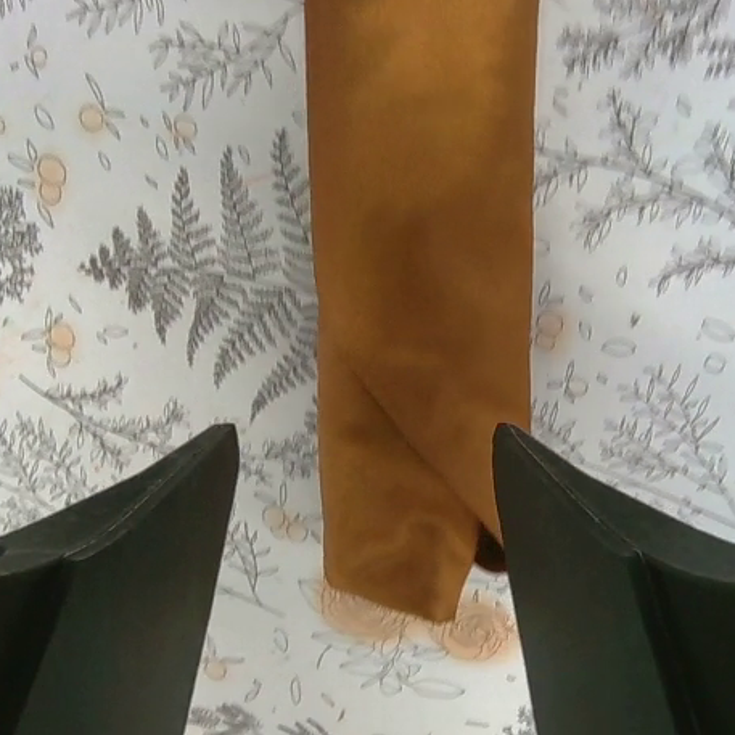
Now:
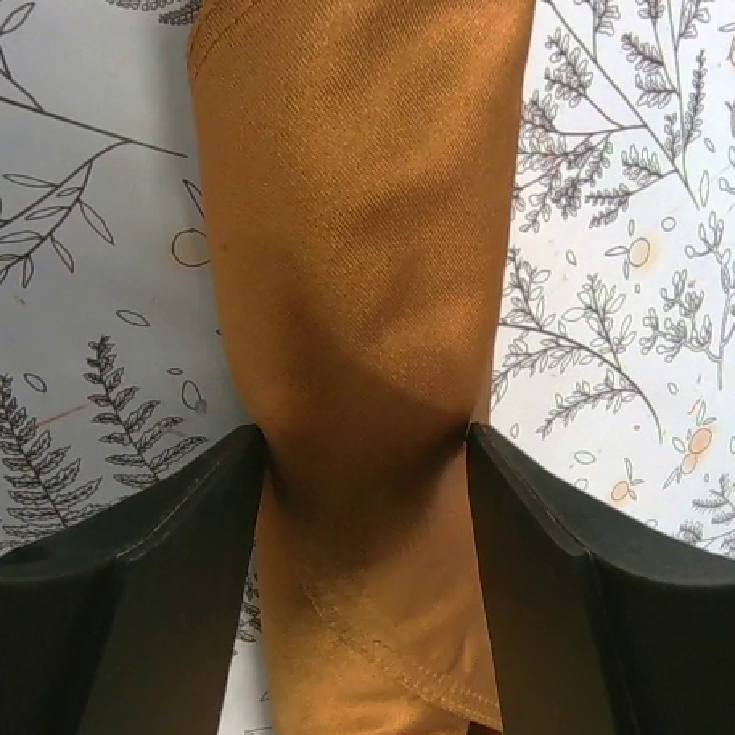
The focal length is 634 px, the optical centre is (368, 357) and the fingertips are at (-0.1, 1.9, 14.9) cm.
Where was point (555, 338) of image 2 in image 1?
[668, 188]
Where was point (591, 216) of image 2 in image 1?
[705, 67]
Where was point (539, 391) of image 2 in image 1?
[650, 242]
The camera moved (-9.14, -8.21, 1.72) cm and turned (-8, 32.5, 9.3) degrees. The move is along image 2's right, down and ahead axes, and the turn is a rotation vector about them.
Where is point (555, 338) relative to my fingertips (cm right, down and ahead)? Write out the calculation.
Same point in image 1: (668, 188)
Lens distortion: small
Without the rotation = (668, 188) rotated by (8, -32.5, -9.3) degrees = (257, 89)
Shift in x = 257 − 555 = -298 px
Pixels from centre = 257 − 368 = -111 px
Depth = (focal length × move right − pixels from centre × move ahead) / shift = (634 × (-9.14) − (-111) × 1.72) / (-298) = (-5794.76 − (-190.92)) / (-298) = -5603.84 / (-298) = 18.8 cm
Right of the camera = (x − centre x) × depth / focal length = (555 − 368) × 18.8 / 634 = 5.5 cm
Down from the camera = (y − centre y) × depth / focal length = (338 − 357) × 18.8 / 634 = -0.6 cm
Offset = (right, down, depth) − fingertips = (5.5, -0.6, 18.8) − (-0.1, 1.9, 14.9) = (5.6, -2.5, 3.9) cm
Between the fingers? no
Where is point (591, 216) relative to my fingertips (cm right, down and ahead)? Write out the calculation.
Same point in image 1: (705, 67)
Lens distortion: small
Without the rotation = (705, 67) rotated by (8, -32.5, -9.3) degrees = (273, -33)
Shift in x = 273 − 591 = -318 px
Pixels from centre = 273 − 368 = -95 px
Depth = (focal length × move right − pixels from centre × move ahead) / shift = (634 × (-9.14) − (-95) × 1.72) / (-318) = (-5794.76 − (-163.4)) / (-318) = -5631.36 / (-318) = 17.7 cm
Right of the camera = (x − centre x) × depth / focal length = (591 − 368) × 17.7 / 634 = 6.2 cm
Down from the camera = (y − centre y) × depth / focal length = (216 − 357) × 17.7 / 634 = -3.9 cm
Offset = (right, down, depth) − fingertips = (6.2, -3.9, 17.7) − (-0.1, 1.9, 14.9) = (6.3, -5.8, 2.8) cm
Between the fingers? no
